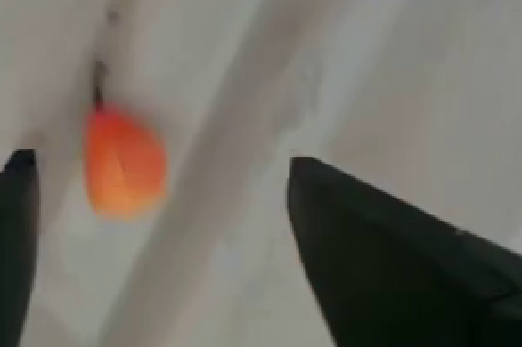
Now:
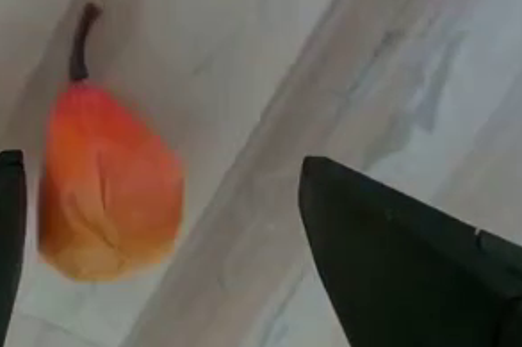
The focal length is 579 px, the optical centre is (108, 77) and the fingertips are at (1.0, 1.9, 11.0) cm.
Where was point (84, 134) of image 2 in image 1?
[107, 137]
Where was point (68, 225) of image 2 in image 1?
[104, 188]
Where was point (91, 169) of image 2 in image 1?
[113, 156]
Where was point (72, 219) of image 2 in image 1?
[106, 184]
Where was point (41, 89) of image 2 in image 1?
[74, 109]
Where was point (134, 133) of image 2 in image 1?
[131, 132]
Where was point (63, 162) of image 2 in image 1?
[97, 154]
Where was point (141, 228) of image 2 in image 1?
[144, 184]
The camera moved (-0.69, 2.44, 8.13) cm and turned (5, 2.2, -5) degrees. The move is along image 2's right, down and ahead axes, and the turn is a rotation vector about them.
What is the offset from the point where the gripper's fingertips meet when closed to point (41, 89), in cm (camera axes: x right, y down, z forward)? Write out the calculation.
In image 1: (74, 109)
Lens distortion: small
Without the rotation = (74, 109) rotated by (-5, -2.2, 5) degrees = (46, 156)
Shift in y = 156 - 89 = 67 px
Pixels from centre = 156 - 77 = 79 px
Depth = (focal length * move down - pixels from centre * move ahead) / shift = (579 * 2.44 - 79 * 8.13) / 67 = (1412.76 - 642.27) / 67 = 770.49 / 67 = 11.5 cm
Right of the camera = (x - centre x) * depth / focal length = (41 - 108) * 11.5 / 579 = -1.3 cm
Down from the camera = (y - centre y) * depth / focal length = (89 - 77) * 11.5 / 579 = 0.2 cm
Offset = (right, down, depth) - fingertips = (-1.3, 0.2, 11.5) - (1.0, 1.9, 11.0) = (-2.3, -1.7, 0.5) cm
If I closed now, would that point be between the fingertips? maybe
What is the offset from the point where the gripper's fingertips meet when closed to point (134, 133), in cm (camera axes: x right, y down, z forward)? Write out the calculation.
In image 1: (131, 132)
Lens distortion: small
Without the rotation = (131, 132) rotated by (-5, -2.2, 5) degrees = (102, 184)
Shift in y = 184 - 133 = 51 px
Pixels from centre = 184 - 77 = 107 px
Depth = (focal length * move down - pixels from centre * move ahead) / shift = (579 * 2.44 - 107 * 8.13) / 51 = (1412.76 - 869.91) / 51 = 542.85 / 51 = 10.6 cm
Right of the camera = (x - centre x) * depth / focal length = (134 - 108) * 10.6 / 579 = 0.5 cm
Down from the camera = (y - centre y) * depth / focal length = (133 - 77) * 10.6 / 579 = 1.0 cm
Offset = (right, down, depth) - fingertips = (0.5, 1.0, 10.6) - (1.0, 1.9, 11.0) = (-0.5, -0.9, -0.4) cm
If I closed now, would that point be between the fingertips? yes
